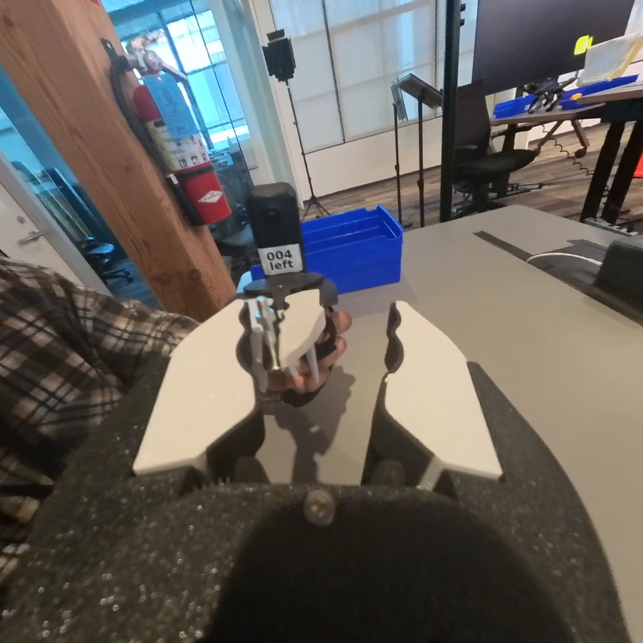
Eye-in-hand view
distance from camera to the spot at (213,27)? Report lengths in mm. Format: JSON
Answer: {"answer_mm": 3373}
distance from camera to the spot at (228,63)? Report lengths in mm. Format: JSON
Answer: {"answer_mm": 3416}
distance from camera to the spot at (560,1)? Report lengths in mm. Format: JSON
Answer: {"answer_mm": 2813}
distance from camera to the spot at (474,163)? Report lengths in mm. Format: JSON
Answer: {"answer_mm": 2134}
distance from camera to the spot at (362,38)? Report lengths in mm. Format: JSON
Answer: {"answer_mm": 3822}
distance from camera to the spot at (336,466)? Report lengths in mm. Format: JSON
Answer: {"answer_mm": 271}
